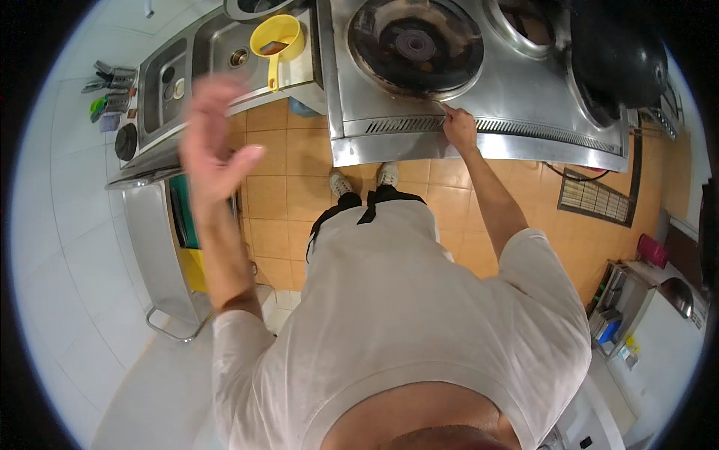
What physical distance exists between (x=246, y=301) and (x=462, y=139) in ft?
1.799

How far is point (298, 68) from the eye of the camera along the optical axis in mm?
555

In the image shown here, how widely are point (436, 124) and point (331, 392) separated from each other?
66.6 centimetres

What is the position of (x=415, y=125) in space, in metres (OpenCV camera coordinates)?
(0.143, -0.306, 0.586)

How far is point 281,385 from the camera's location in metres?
0.175

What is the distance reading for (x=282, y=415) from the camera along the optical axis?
0.497 ft

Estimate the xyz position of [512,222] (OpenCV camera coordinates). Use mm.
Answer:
(286, -23, 380)

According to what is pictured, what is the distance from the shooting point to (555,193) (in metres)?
1.317

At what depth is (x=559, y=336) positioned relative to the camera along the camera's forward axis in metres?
0.147

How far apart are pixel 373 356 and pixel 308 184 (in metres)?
1.343

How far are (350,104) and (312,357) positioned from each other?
0.606 meters

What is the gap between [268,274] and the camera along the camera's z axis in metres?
1.675

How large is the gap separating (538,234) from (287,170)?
140.7cm

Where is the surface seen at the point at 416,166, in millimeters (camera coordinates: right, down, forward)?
(322, -424, 1361)

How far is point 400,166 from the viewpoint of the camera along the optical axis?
1333mm

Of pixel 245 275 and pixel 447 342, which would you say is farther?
pixel 245 275

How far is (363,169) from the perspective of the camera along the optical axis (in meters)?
1.389

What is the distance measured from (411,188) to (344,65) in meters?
0.933

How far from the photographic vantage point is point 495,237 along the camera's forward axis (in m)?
0.410
